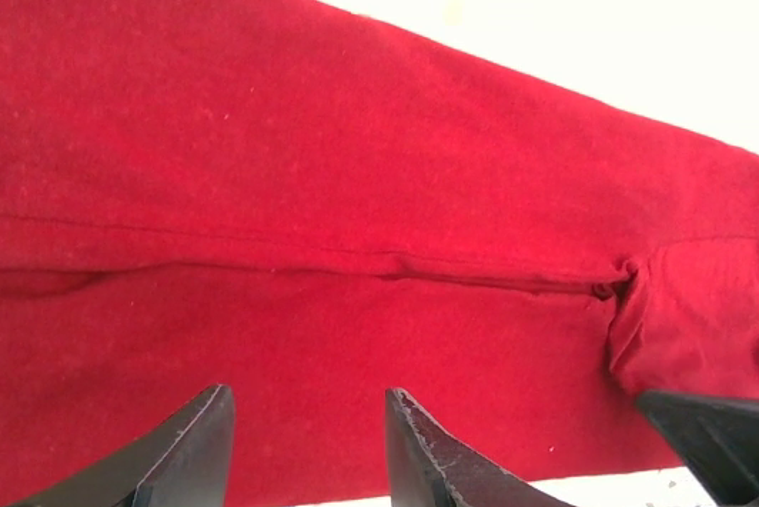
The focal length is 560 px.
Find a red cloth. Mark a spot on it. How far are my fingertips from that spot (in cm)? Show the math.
Where the fingertips would meet: pixel (306, 396), depth ≈ 14.8 cm
Red cloth: pixel (164, 177), depth ≈ 22.2 cm
Forward = object depth − fingertip depth = 22.2 − 14.8 = 7.4 cm
Right of the fingertips ≈ -6.1 cm
Down from the fingertips ≈ -7.5 cm
Distance = √(forward² + right² + down²) = √(7.4² + (-6.1)² + (-7.5)²) = 12.2 cm
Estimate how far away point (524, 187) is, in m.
0.32
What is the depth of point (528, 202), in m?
0.32
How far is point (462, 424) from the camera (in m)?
0.32
